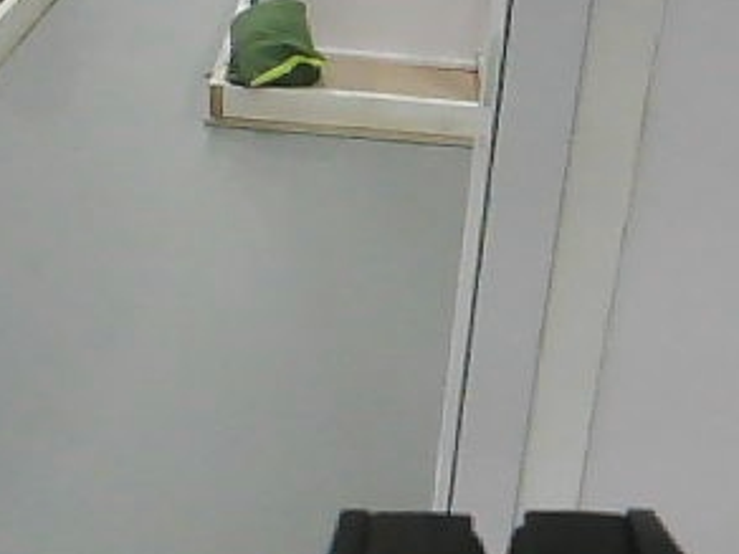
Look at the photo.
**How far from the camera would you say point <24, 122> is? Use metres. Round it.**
2.60

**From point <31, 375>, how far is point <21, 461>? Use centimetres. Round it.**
20

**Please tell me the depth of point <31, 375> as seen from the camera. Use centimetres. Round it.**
181

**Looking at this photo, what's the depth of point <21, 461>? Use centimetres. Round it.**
163

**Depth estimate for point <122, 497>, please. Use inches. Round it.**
62

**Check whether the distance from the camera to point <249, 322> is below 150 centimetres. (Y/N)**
N.

